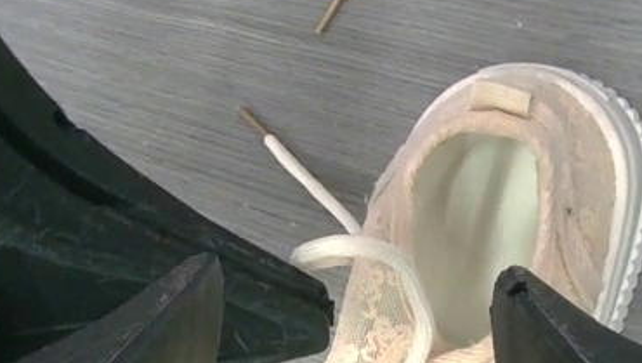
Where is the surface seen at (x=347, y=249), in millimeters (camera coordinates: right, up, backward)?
(8, -19, -215)

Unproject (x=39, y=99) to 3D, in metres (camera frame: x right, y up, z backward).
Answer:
(-0.061, 0.018, -0.167)

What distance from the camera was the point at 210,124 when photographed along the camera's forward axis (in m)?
0.320

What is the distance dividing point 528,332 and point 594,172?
0.100 m

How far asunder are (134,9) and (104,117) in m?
0.050

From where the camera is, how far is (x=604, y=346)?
9.7 cm

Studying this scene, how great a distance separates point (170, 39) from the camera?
13.01 inches

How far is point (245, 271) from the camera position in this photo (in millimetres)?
182

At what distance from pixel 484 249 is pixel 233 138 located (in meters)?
0.143

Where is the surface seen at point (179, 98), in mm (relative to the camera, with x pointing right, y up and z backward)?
(-60, 36, -328)

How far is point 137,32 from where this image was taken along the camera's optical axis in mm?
339

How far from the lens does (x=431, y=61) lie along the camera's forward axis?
278 millimetres

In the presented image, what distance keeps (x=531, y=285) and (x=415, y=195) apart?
7.6 cm

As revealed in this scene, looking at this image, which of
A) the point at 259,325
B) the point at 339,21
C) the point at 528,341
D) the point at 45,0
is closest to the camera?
the point at 528,341

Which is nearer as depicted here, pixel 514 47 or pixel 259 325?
pixel 259 325

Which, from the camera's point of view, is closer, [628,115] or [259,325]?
[259,325]

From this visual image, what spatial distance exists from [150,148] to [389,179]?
0.153 meters

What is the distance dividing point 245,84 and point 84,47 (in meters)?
0.089

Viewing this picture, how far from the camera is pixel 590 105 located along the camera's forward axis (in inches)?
8.20

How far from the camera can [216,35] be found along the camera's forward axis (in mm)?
321

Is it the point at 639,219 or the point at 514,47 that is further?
the point at 514,47

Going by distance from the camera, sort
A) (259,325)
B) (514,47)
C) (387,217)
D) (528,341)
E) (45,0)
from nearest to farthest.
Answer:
(528,341)
(259,325)
(387,217)
(514,47)
(45,0)

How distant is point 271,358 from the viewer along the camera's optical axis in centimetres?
19.3
